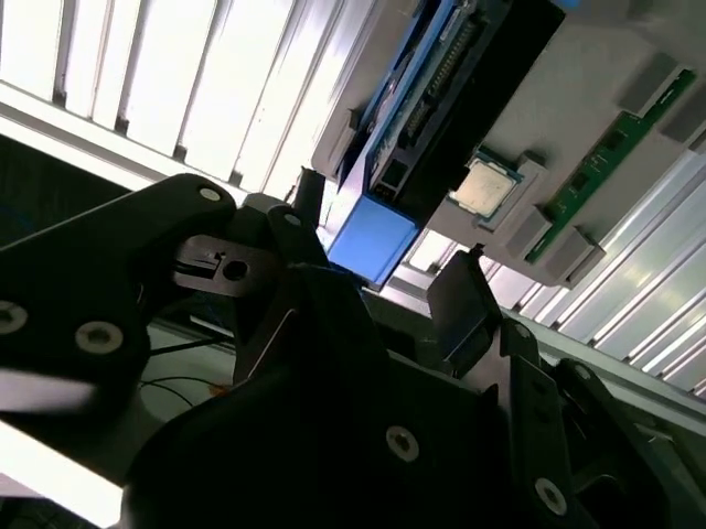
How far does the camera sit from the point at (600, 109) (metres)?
Close to 0.258 metres.
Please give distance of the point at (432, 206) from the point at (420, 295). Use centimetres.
Around 21.4 centimetres, point to point.
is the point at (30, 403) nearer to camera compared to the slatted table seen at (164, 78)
Yes.
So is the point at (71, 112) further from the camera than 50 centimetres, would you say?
No.
